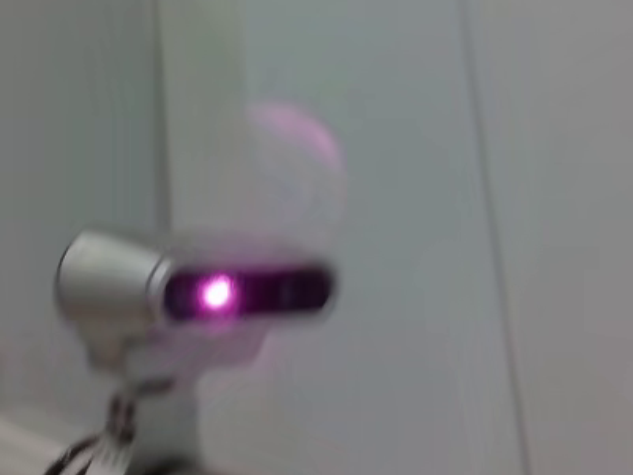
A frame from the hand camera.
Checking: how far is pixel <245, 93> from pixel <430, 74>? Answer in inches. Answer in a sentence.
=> The distance of pixel <245, 93> from pixel <430, 74> is about 13.9 inches.
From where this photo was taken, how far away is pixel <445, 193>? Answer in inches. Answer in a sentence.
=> Seen from the camera, pixel <445, 193> lies at a depth of 26.2 inches.
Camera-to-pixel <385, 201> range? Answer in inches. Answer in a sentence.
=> The depth of pixel <385, 201> is 29.1 inches.
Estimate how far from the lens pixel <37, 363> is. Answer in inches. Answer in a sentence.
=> In this image, the depth of pixel <37, 363> is roughly 48.7 inches.
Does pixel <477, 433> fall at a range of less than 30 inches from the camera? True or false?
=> true
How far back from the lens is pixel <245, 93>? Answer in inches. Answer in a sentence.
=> As far as I can tell, pixel <245, 93> is 38.9 inches from the camera.
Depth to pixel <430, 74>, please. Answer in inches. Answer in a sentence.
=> The camera's distance to pixel <430, 74> comes out to 26.5 inches.
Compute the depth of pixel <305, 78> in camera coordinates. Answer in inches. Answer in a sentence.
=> The distance between the lens and pixel <305, 78> is 33.7 inches.
